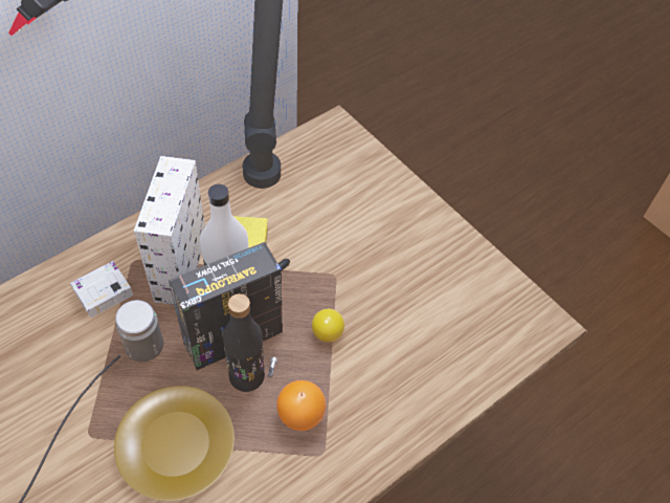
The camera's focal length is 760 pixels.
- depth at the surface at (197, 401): 1.22m.
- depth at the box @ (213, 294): 1.12m.
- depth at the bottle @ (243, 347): 1.13m.
